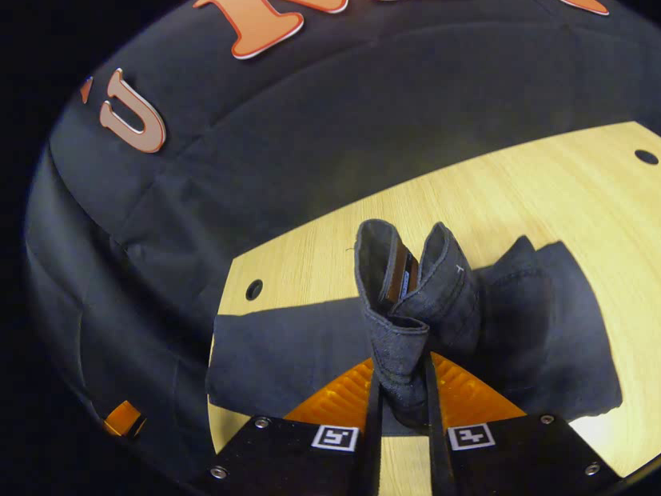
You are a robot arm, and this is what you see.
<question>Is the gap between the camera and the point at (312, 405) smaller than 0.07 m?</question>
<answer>No.</answer>
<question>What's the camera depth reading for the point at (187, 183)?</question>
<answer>About 0.534 m.</answer>
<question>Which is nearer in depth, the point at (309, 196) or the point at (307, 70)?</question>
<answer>The point at (307, 70).</answer>
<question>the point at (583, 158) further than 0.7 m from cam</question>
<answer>No.</answer>
